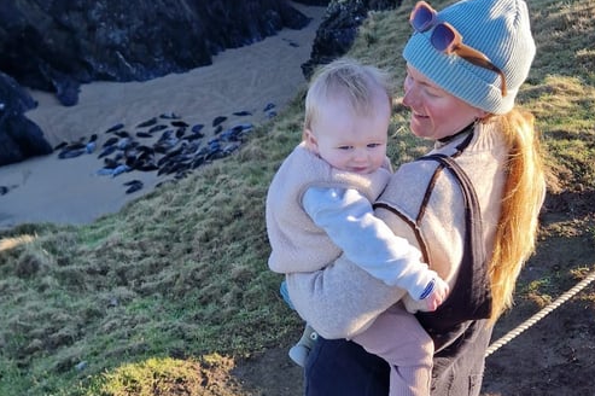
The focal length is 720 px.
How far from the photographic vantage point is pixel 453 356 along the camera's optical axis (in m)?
2.49

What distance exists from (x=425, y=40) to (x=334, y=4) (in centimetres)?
1964

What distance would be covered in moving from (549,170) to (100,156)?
14795mm

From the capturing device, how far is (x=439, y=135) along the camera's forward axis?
246 cm

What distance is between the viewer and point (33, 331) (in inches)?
302

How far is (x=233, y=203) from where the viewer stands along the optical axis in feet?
30.9

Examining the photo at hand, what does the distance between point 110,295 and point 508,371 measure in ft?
15.9

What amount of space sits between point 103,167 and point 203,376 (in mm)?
13914

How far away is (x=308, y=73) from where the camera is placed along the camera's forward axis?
68.3ft

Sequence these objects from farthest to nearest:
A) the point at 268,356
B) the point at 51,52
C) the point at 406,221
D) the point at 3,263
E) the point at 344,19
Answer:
1. the point at 51,52
2. the point at 344,19
3. the point at 3,263
4. the point at 268,356
5. the point at 406,221

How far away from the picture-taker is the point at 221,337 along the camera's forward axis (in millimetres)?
6419

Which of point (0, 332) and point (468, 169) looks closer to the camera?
point (468, 169)

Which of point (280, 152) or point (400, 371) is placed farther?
point (280, 152)

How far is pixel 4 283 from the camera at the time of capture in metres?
9.29

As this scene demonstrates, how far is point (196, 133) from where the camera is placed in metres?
20.5

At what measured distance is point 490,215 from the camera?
2367 mm

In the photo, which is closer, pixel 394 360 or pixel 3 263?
pixel 394 360

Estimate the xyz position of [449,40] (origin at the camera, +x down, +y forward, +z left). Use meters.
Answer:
(-0.50, 2.30, -0.48)

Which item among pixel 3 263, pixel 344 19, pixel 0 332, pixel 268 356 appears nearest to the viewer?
pixel 268 356

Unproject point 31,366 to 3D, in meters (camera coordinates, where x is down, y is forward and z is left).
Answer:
(1.68, 7.05, 2.65)

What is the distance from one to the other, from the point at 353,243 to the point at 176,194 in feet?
32.0

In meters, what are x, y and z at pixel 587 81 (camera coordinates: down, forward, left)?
(-1.53, 9.62, -3.81)

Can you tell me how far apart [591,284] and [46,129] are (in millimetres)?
18721
